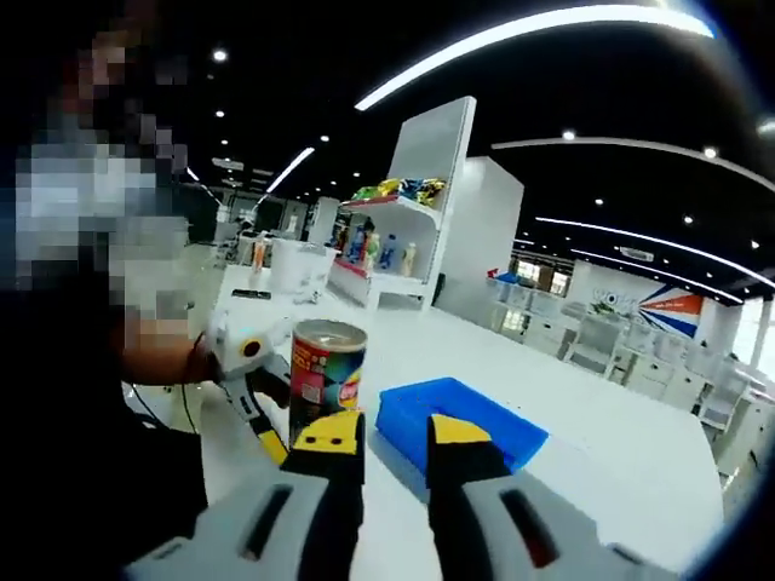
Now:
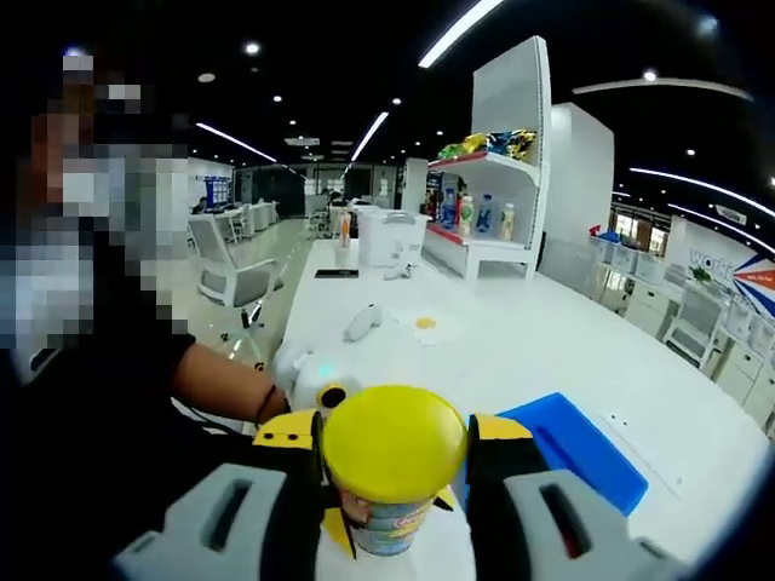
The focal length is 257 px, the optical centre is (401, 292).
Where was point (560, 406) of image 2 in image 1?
[453, 387]
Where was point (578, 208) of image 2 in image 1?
[478, 253]
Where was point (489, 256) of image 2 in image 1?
[389, 288]
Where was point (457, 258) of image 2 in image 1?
[359, 290]
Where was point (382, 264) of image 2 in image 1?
[291, 290]
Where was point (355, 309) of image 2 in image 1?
[270, 322]
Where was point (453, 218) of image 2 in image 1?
[358, 254]
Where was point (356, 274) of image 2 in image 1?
[269, 296]
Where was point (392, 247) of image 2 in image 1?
[303, 275]
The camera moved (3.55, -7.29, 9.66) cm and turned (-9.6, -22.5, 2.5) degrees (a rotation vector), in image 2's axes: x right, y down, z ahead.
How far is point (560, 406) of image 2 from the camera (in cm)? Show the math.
Same point in image 1: (453, 387)
Lens distortion: too large to triangulate
Depth by eye ≈ 30.3 cm
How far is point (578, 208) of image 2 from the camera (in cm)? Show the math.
Same point in image 1: (478, 253)
Lens distortion: too large to triangulate
Depth by eye ≈ 225.7 cm
